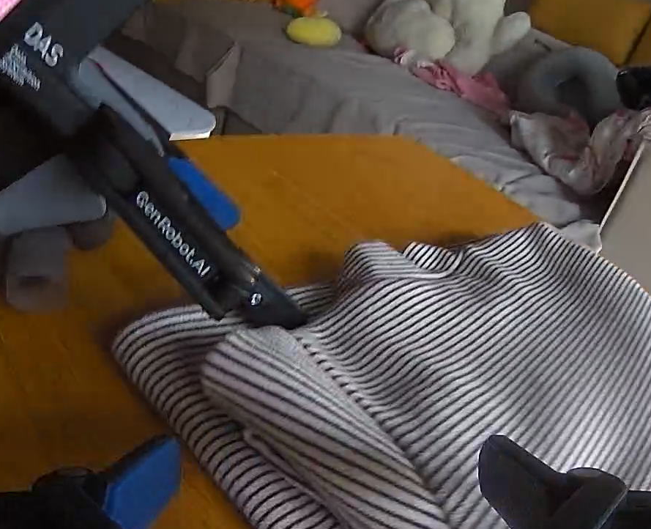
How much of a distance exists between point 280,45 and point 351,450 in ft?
4.949

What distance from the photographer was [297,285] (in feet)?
1.007

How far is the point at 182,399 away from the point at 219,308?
1.45 inches

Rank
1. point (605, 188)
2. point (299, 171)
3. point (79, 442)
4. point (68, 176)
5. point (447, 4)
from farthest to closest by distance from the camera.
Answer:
1. point (447, 4)
2. point (605, 188)
3. point (299, 171)
4. point (68, 176)
5. point (79, 442)

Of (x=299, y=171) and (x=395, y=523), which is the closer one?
(x=395, y=523)

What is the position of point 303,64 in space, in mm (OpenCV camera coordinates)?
(-57, -527, 1376)

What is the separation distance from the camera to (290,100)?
137.3 centimetres

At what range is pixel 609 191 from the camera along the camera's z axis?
955 millimetres

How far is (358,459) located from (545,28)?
69.44 inches

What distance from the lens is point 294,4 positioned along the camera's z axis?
77.11 inches

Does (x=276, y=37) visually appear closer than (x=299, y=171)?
No

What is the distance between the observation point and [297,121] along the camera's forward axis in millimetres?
1364

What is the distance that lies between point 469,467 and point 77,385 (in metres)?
0.156

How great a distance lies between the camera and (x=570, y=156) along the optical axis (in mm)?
1021

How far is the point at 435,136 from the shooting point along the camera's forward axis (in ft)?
3.607

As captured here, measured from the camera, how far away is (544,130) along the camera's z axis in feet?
3.593

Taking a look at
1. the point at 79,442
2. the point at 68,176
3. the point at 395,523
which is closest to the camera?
the point at 395,523

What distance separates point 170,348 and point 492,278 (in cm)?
19.4

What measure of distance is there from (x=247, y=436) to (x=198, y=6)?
1903 mm

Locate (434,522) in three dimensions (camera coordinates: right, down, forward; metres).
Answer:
(0.035, 0.081, 0.157)

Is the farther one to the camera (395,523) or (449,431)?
(449,431)

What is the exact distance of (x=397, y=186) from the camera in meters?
0.498

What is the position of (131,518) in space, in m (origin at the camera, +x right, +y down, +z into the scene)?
(-0.041, 0.052, 0.100)
